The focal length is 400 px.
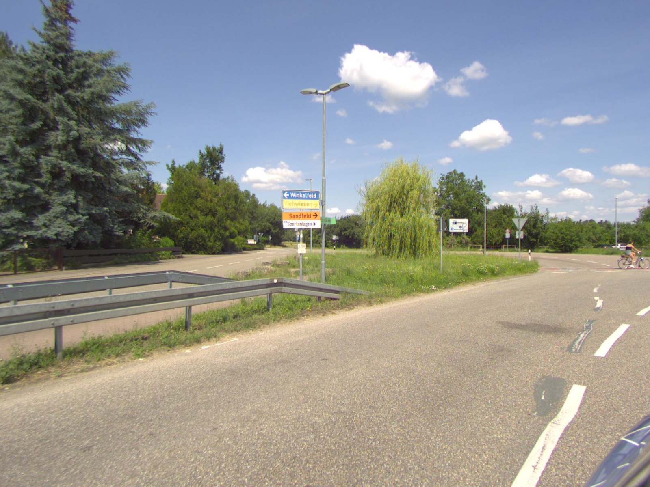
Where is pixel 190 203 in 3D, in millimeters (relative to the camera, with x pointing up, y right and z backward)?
(4080, -14448, -42754)

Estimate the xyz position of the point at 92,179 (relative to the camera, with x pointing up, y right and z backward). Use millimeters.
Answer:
(3225, -12191, -20687)

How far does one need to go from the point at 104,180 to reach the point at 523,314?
21.4 m

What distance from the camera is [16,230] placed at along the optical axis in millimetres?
18317

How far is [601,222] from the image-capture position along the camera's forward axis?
78.1m

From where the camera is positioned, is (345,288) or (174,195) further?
(174,195)

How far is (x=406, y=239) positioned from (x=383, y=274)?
71.8 feet

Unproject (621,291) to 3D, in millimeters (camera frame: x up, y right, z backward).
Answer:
(-1429, 9119, -12796)

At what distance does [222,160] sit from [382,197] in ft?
105

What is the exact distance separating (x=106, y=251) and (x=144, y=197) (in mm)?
14599

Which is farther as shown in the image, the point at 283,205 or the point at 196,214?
the point at 196,214

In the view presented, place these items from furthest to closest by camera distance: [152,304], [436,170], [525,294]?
[436,170] → [525,294] → [152,304]

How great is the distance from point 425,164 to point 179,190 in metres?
25.6

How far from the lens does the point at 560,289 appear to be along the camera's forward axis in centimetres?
1359

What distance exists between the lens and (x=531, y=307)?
979 centimetres

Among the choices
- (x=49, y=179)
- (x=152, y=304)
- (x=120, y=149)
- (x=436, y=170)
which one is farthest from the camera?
(x=436, y=170)

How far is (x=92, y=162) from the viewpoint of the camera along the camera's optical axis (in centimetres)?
2169

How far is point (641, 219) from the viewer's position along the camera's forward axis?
7757 centimetres

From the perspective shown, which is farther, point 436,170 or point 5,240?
point 436,170

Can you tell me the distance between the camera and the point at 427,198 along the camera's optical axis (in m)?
38.5

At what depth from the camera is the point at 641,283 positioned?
612 inches

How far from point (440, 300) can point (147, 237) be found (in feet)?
97.4

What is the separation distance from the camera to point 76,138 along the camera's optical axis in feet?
67.7
